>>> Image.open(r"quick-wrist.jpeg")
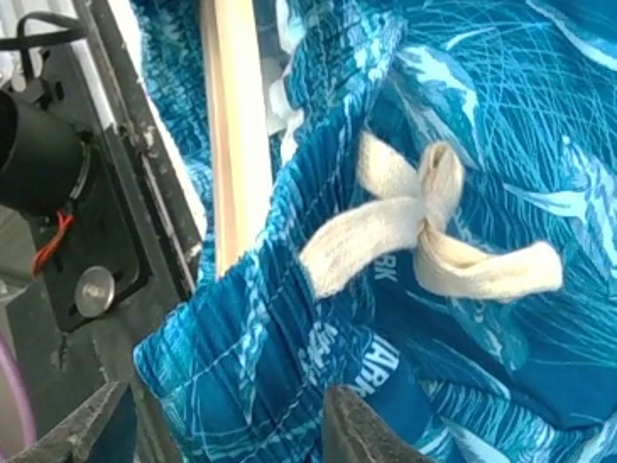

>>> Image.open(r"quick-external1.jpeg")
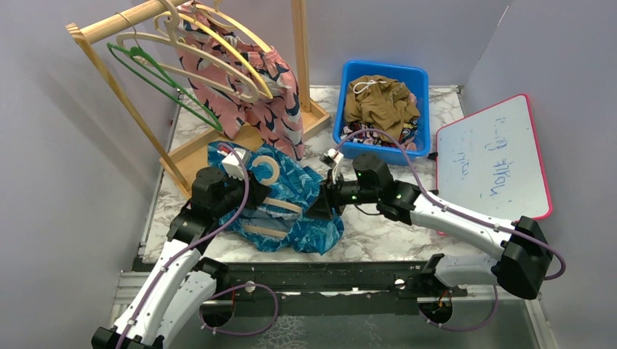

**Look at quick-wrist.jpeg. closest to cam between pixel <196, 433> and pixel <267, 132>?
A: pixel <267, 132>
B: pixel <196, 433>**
B

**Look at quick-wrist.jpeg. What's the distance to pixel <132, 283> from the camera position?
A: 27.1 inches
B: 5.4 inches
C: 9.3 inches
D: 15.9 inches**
D

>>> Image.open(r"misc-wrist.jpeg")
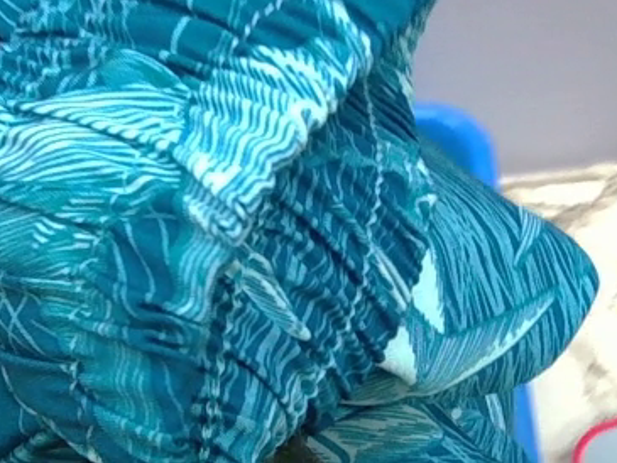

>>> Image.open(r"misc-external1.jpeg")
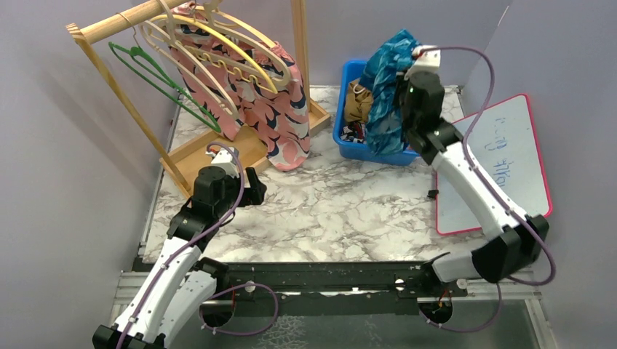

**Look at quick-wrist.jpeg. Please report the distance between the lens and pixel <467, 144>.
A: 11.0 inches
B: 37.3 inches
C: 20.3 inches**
A

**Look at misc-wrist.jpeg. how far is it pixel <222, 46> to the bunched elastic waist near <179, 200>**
0.8 inches

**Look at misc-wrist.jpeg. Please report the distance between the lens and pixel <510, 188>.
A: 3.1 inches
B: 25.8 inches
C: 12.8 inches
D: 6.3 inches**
B

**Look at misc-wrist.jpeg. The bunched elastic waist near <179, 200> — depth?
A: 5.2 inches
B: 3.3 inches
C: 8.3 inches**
B

